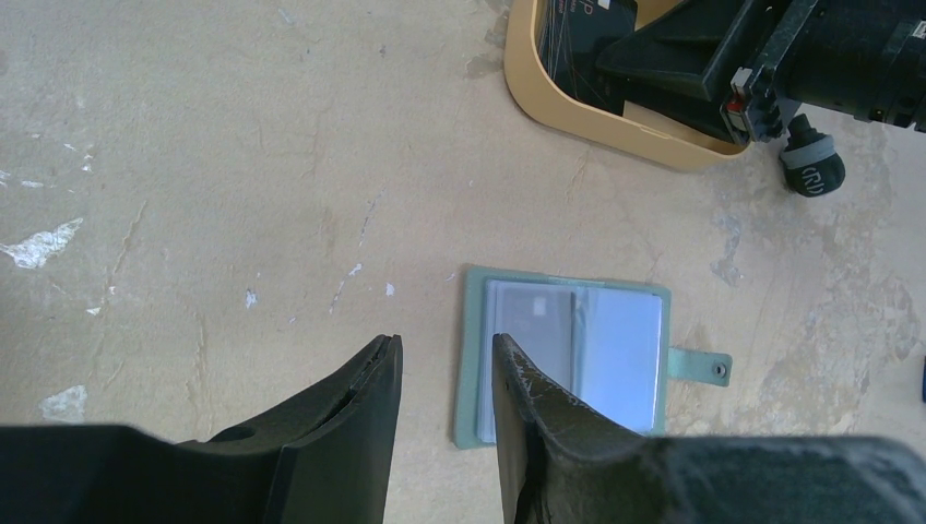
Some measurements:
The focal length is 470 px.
**Question:** How far apart are the jaw tips and the small black knob @ 815,168?
**Answer:** 38.2 cm

